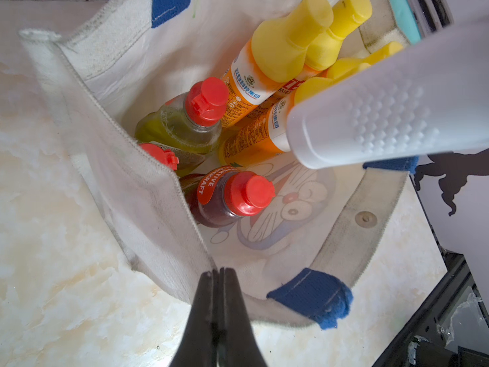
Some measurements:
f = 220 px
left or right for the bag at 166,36 left
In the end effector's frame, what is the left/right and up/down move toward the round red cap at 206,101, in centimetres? 0.5 left; 5.1 up
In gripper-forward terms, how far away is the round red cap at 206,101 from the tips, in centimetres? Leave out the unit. 9.4
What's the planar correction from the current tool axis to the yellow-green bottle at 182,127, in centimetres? 2.6 left; 2.7 up
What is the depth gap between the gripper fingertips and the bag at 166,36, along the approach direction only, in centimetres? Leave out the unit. 12.4
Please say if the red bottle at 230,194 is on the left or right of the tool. right
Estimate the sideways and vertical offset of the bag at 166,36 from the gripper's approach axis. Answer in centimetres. 3.5 left; 8.9 up
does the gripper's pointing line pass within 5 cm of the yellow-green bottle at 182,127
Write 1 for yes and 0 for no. 1
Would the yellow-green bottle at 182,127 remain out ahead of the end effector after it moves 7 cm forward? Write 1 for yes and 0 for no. 1
